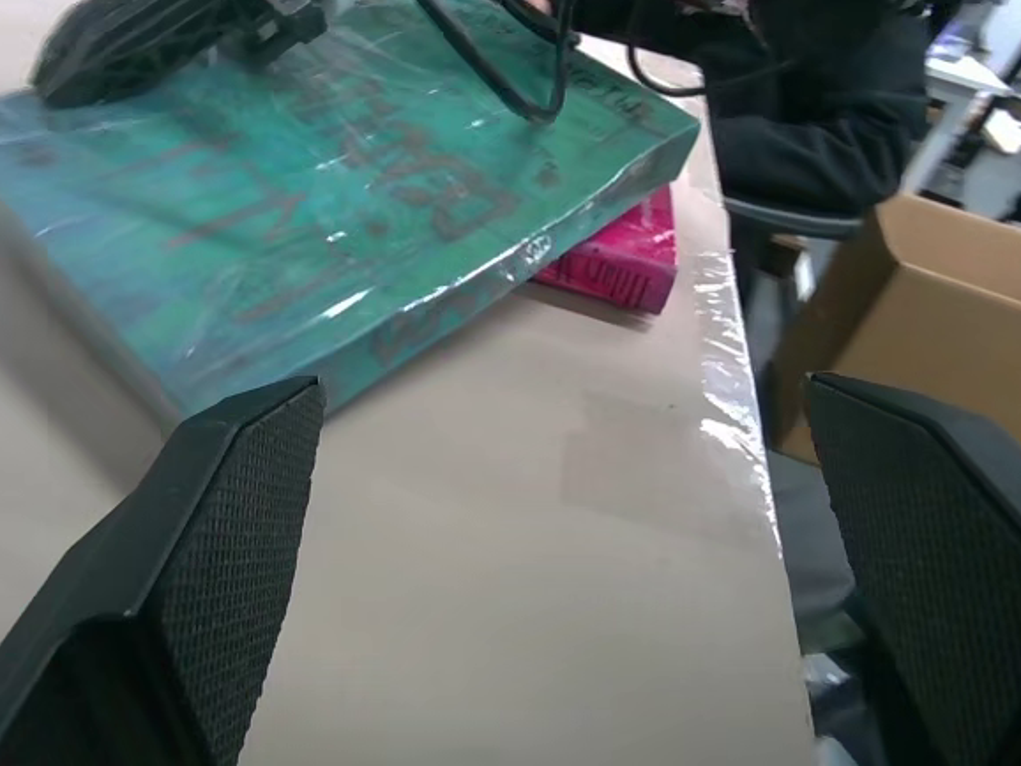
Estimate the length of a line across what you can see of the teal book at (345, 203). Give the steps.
True size ≈ 24.3 cm
Opposite edges: (50, 283), (683, 112)
Size in the image = √((683 − 50)² + (283 − 112)²) = 656 px
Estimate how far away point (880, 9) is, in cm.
29.7
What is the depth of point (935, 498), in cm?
7.1
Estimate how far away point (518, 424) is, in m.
0.227
